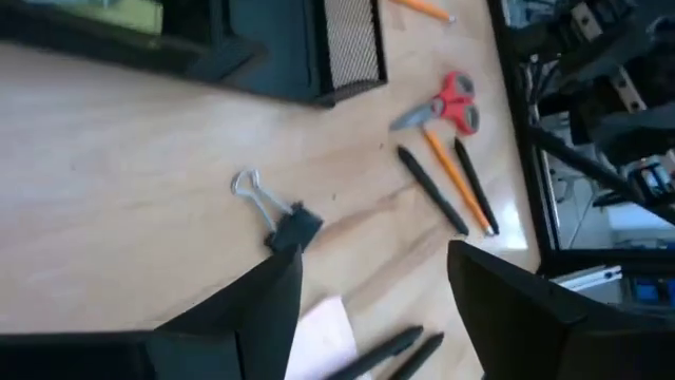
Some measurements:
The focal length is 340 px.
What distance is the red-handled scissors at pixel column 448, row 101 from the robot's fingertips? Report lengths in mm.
roughly 292 mm
